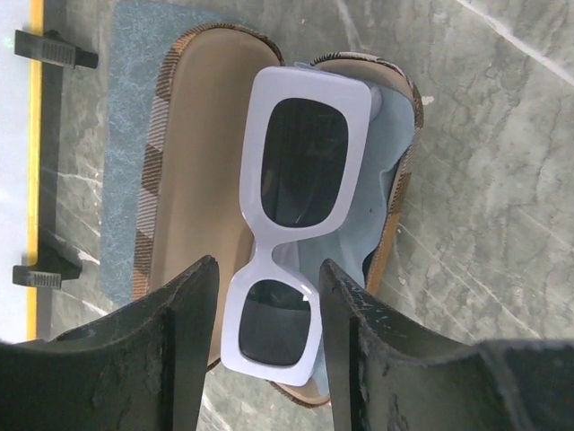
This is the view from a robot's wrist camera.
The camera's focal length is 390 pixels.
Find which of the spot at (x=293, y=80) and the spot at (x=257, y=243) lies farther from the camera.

The spot at (x=257, y=243).

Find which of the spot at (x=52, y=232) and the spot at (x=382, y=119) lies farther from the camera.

The spot at (x=52, y=232).

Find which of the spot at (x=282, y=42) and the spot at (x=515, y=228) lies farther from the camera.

The spot at (x=282, y=42).

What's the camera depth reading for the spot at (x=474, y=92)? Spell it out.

Fifteen centimetres.

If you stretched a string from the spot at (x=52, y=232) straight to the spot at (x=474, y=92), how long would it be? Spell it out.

Thirty centimetres.

